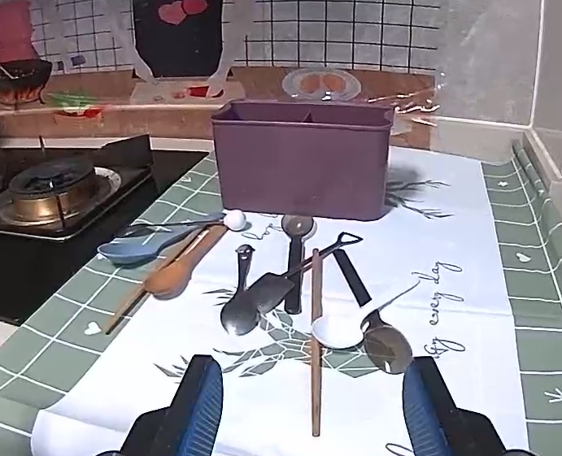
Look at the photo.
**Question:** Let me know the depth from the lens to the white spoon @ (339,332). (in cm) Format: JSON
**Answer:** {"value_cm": 35.8}

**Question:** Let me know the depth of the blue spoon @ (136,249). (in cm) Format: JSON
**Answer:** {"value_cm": 47.8}

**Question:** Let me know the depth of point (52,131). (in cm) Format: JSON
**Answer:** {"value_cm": 88.4}

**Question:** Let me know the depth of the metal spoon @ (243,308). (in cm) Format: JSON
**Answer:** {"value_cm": 39.3}

